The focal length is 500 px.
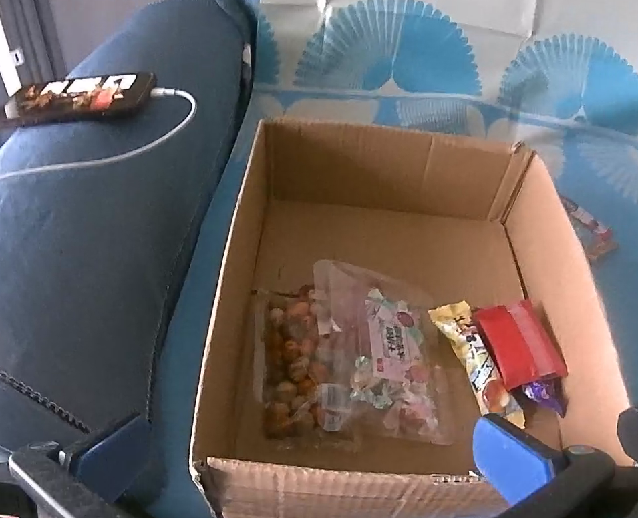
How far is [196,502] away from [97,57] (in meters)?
0.493

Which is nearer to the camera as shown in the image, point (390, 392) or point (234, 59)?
point (390, 392)

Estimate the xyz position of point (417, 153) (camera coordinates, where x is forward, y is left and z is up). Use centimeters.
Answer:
(48.8, -9.9, 10.7)

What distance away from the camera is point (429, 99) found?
0.690 m

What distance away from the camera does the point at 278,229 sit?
20.02 inches

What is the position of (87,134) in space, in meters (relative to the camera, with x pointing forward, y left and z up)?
(0.394, 0.201, 0.112)

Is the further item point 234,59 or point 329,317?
point 234,59

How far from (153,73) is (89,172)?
14.4cm

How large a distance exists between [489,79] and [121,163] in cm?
55.3

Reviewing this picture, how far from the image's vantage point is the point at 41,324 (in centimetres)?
28.4

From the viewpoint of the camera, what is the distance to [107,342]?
1.061 ft

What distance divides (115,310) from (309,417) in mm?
162

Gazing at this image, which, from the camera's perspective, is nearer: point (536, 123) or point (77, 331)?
point (77, 331)

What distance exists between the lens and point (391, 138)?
1.574 ft

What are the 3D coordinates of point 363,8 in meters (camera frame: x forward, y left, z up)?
(0.657, -0.065, 0.365)

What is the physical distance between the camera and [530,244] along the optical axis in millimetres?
473

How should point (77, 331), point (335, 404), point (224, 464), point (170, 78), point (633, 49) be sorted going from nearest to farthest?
point (224, 464), point (77, 331), point (335, 404), point (170, 78), point (633, 49)

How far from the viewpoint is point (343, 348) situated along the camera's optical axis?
37.7 cm

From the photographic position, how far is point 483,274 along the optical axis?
48.4 cm

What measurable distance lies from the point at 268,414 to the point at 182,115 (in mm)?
271

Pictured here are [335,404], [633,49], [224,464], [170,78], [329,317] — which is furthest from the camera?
[633,49]

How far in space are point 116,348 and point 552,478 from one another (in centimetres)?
30.9

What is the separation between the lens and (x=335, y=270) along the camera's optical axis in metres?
0.429
